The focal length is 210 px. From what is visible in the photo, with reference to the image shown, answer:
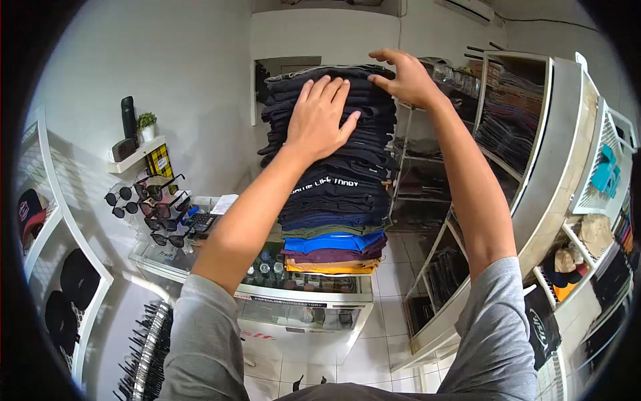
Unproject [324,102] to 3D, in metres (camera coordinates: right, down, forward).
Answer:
(-0.012, -0.153, 0.300)

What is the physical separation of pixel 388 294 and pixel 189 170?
1.825 metres

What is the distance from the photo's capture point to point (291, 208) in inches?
17.79

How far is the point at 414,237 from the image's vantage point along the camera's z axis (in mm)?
2322

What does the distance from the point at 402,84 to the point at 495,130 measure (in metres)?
0.696

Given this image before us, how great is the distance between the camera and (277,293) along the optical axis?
53.1cm

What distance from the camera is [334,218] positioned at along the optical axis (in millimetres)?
485

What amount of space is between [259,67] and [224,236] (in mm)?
2184

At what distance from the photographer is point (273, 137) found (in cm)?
39.8

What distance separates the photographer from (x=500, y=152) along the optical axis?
607 millimetres

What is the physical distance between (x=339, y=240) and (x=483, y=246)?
14.06 inches

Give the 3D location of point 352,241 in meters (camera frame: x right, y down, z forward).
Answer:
(0.053, 0.108, 0.524)

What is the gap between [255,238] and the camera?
26.0 centimetres

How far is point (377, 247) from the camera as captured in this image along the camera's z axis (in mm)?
525

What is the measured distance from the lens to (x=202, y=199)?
2.929ft

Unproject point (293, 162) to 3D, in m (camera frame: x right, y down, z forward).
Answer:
(-0.058, -0.054, 0.301)

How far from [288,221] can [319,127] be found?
250 mm

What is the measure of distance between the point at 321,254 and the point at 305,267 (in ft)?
0.288
